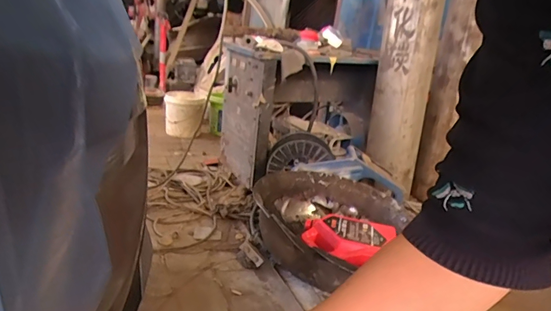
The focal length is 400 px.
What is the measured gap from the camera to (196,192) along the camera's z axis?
167.7cm

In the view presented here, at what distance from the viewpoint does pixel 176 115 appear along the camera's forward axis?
7.870ft

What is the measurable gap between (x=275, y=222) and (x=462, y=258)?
76.7 cm

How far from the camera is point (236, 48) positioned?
158.3cm

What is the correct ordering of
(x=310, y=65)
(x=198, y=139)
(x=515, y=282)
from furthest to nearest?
(x=198, y=139), (x=310, y=65), (x=515, y=282)

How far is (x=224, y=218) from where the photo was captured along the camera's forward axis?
1.48 m

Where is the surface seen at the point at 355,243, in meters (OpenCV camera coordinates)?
(0.230, 0.253, 1.147)

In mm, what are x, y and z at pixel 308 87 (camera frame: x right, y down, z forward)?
(132, -276, 1611)

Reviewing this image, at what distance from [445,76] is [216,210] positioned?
1.11 meters

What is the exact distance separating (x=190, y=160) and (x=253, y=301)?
3.587ft

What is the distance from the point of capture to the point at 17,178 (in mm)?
215

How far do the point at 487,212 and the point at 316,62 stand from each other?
1.36 m

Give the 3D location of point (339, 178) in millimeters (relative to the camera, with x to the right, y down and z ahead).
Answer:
(228, 82, 1409)

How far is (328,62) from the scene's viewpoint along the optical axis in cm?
160.2

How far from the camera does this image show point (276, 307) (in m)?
1.10

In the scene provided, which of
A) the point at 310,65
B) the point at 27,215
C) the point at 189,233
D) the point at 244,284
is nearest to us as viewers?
the point at 27,215

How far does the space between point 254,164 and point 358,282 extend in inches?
49.96

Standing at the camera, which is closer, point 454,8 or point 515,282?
point 515,282

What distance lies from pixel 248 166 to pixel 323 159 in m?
0.32

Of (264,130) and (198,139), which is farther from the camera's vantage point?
(198,139)

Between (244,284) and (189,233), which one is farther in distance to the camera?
(189,233)

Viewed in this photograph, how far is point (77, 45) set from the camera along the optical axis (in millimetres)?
280

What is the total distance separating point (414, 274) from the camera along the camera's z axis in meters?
0.29
